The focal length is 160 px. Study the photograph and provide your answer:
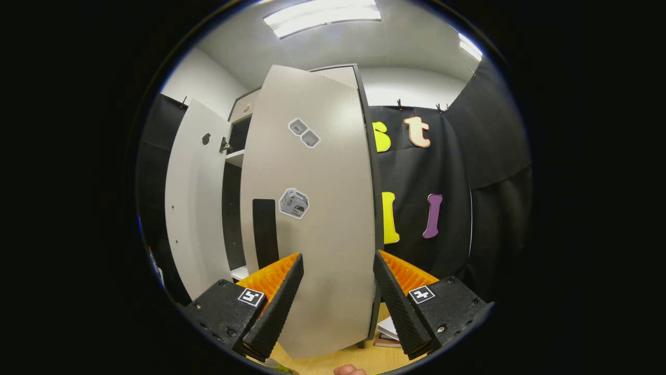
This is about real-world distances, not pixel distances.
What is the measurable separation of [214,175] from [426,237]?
1040mm

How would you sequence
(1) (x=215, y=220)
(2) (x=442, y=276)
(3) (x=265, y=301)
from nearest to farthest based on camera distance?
(3) (x=265, y=301), (1) (x=215, y=220), (2) (x=442, y=276)

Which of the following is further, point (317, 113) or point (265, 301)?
point (317, 113)

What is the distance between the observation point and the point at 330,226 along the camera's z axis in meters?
0.28

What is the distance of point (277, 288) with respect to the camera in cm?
8.6

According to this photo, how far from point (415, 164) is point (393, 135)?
0.24 meters

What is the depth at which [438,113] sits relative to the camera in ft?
2.56

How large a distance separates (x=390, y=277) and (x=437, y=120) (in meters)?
1.23

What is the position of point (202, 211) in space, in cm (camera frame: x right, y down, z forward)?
(-37.1, 3.6, 31.8)

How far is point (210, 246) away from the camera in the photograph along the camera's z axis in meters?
0.33

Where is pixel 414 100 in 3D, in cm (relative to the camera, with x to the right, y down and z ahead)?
(62.8, -87.7, 82.3)

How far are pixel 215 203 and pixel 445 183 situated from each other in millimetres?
1119

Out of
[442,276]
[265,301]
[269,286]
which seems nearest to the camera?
[265,301]

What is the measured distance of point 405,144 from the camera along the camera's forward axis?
81.4 cm

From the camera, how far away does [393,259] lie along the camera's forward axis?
4.86 inches

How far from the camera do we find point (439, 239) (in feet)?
2.47

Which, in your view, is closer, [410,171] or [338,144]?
[338,144]

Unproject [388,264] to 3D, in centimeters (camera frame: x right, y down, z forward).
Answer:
(4.7, 6.2, 11.8)

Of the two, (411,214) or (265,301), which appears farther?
(411,214)

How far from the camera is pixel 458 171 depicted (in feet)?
2.46

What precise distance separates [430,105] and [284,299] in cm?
140.9

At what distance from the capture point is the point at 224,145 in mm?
377
